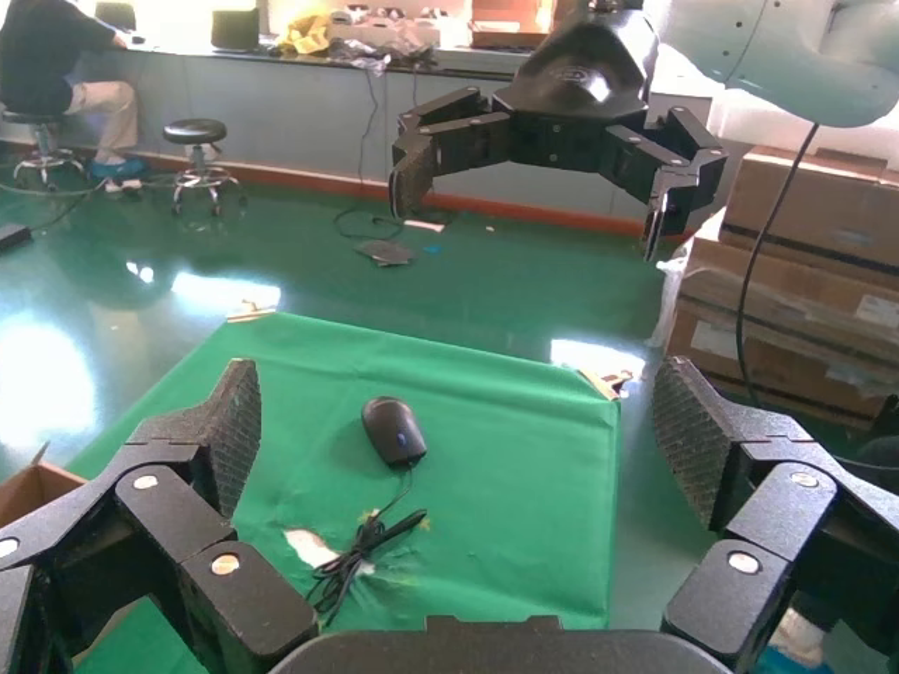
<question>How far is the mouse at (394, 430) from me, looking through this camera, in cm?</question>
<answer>71.6 centimetres.</answer>
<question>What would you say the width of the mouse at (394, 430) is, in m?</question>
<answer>0.060 metres.</answer>
